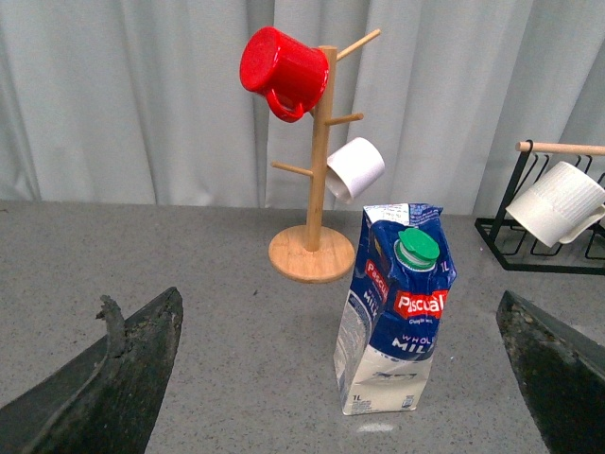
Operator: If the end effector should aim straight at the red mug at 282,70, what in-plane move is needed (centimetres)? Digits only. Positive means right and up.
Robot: -2.9, +2.0
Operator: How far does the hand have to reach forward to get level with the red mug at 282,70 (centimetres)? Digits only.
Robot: 32.2
